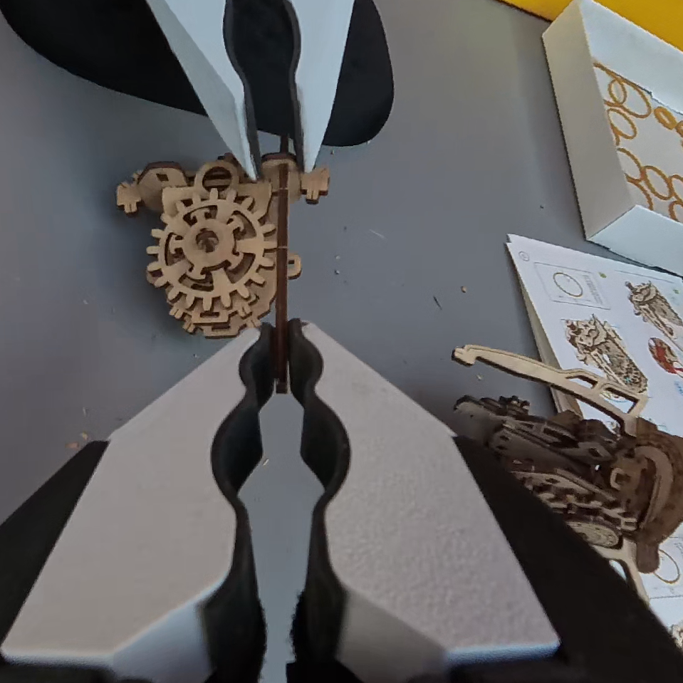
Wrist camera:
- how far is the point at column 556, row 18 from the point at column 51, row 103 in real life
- 36 centimeters
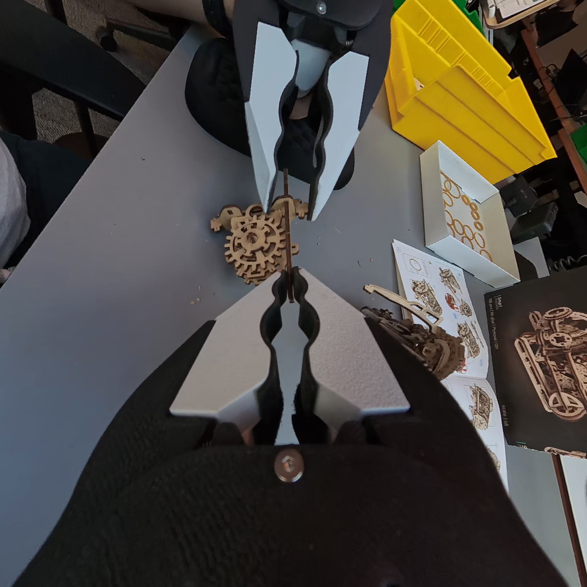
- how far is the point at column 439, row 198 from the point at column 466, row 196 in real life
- 16 centimeters
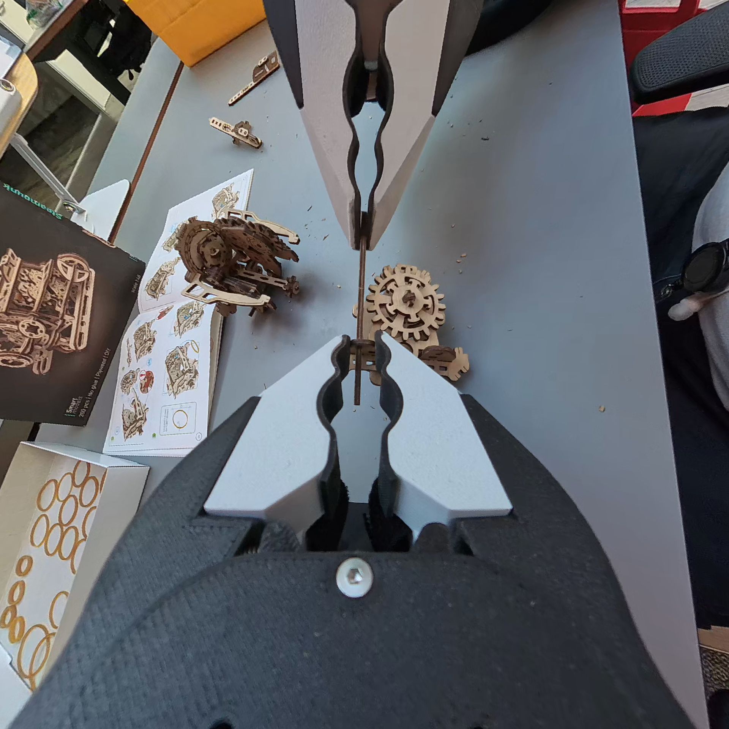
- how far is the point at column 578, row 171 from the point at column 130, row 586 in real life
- 26 centimeters
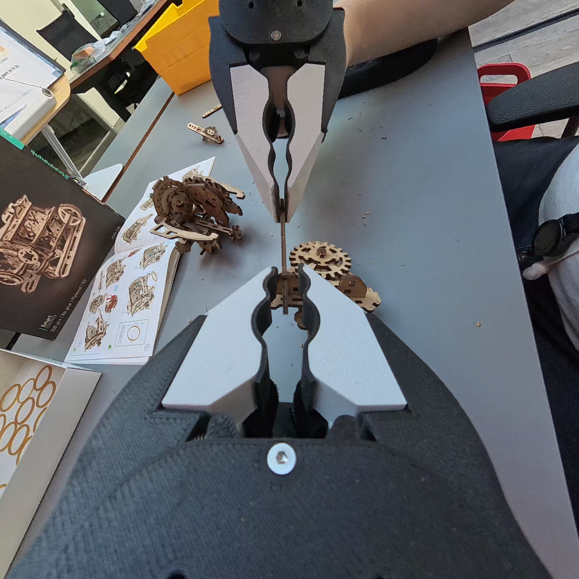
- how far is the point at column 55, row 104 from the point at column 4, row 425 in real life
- 49 centimeters
